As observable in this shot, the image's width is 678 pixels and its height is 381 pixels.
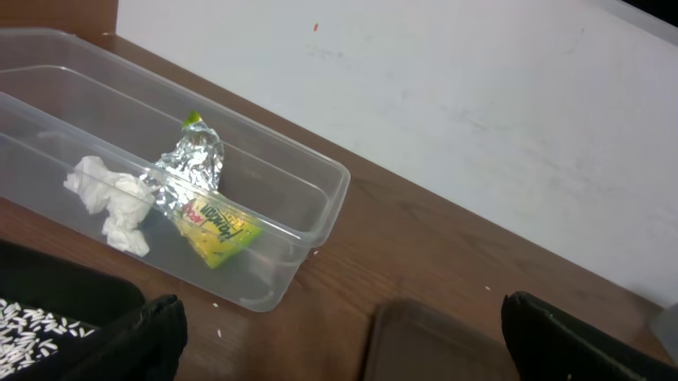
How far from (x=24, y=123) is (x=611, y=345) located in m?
0.314

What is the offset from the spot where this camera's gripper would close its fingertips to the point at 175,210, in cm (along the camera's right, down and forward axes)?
(-11.4, -2.1, 14.2)

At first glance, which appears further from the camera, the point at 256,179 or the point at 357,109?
the point at 357,109

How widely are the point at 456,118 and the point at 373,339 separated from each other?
395 millimetres

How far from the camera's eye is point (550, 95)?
524 mm

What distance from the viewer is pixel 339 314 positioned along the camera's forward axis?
0.315 m

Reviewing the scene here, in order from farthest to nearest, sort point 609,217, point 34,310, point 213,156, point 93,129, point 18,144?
point 609,217
point 93,129
point 213,156
point 18,144
point 34,310

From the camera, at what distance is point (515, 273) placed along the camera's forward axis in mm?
509

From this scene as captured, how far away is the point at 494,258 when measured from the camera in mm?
518

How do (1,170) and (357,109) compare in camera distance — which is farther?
(357,109)

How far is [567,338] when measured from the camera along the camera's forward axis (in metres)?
0.071

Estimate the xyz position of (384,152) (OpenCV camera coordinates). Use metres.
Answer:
(0.075, -0.068, 0.613)

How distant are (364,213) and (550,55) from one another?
36.1 centimetres

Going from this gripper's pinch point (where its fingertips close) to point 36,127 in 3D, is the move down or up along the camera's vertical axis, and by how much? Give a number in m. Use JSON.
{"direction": "up", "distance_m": 0.076}

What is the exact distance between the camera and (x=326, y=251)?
38.0 cm

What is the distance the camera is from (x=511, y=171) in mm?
583

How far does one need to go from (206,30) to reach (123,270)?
47.8 cm

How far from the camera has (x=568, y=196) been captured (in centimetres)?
58.1

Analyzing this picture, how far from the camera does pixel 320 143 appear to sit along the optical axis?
60.0 centimetres

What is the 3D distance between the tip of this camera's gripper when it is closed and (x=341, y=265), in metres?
0.279

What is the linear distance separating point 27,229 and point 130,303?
120 millimetres

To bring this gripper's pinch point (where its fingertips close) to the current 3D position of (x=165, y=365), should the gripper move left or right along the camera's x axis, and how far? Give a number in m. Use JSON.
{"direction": "left", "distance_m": 0.043}

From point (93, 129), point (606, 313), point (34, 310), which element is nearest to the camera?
point (34, 310)

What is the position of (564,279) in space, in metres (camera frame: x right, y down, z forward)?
(0.364, 0.145, 0.558)

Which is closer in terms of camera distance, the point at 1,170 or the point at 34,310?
the point at 34,310

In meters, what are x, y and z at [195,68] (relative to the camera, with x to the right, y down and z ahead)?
(-0.268, -0.226, 0.626)

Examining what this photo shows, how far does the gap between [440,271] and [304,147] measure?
240 mm
